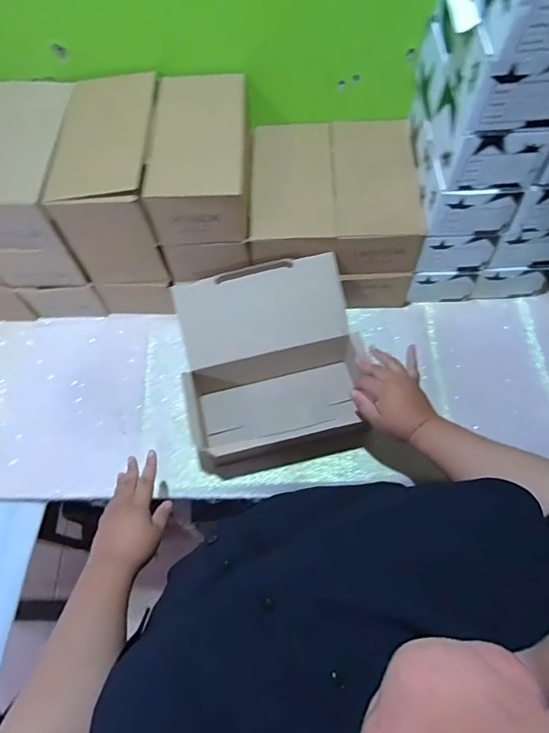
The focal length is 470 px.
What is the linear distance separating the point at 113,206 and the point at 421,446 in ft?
1.802

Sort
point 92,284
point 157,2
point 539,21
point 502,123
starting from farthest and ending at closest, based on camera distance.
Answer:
point 92,284 > point 157,2 > point 502,123 > point 539,21

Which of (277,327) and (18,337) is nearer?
(277,327)

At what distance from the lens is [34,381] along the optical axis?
0.858 meters

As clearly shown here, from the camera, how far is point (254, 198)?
78.8 cm

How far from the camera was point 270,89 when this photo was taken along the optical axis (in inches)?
32.75

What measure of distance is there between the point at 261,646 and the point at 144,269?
66.3 centimetres

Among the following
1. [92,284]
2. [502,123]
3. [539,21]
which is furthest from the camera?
[92,284]

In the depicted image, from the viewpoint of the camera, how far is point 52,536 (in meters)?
1.284

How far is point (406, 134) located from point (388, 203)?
15.9 centimetres

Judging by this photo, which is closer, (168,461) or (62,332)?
(168,461)

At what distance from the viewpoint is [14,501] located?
30.33 inches

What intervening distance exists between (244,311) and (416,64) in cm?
49.1

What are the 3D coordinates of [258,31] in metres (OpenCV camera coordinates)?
(-0.025, -0.537, 0.753)

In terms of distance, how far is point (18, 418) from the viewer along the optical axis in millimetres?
827

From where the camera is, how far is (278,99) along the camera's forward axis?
0.846 m

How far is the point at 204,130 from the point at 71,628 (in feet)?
2.232

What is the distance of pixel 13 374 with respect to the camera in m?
0.862

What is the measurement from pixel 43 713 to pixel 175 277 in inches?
24.30

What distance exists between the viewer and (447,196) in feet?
2.227

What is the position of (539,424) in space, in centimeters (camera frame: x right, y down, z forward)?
(44.8, 9.9, 79.4)

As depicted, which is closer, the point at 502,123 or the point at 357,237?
the point at 502,123

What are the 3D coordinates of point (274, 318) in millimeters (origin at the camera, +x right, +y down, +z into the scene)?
(1, -80, 789)
